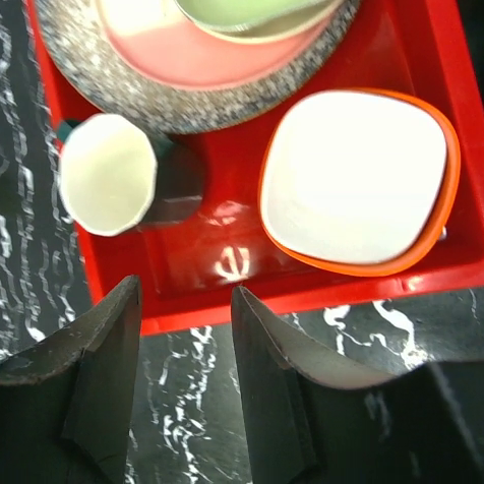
Relative to the jaws, the side-to-side position of the pink plate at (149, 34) is 28 millimeters left.
The big bright red plastic bin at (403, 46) sits 266 millimeters from the gripper's fingertips.
The along-axis distance from the fingertips to the pink plate works out to 261 millimeters.
The arm's lateral step to align the jaws with the green bowl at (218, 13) is 25 millimeters right.
Ignoring sideways offset, the green bowl is ahead of the fingertips along the gripper's pointing direction by 234 millimeters.
